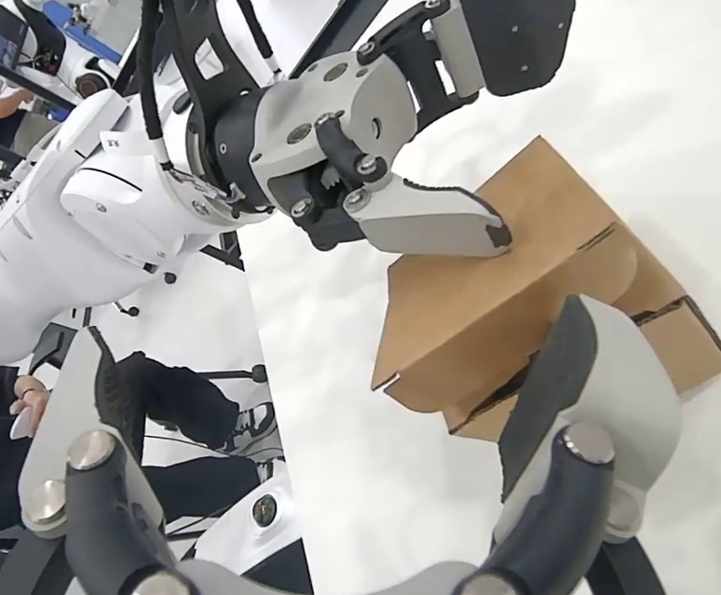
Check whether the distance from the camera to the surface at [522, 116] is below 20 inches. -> yep
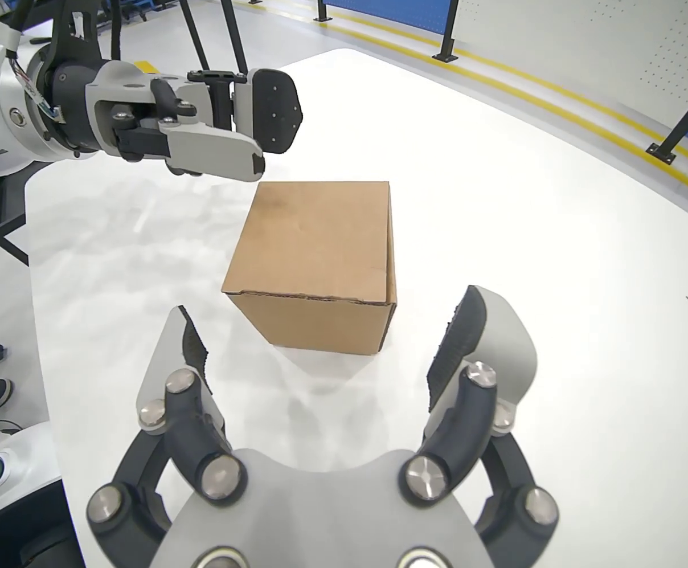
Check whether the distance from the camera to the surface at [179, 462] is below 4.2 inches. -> yep
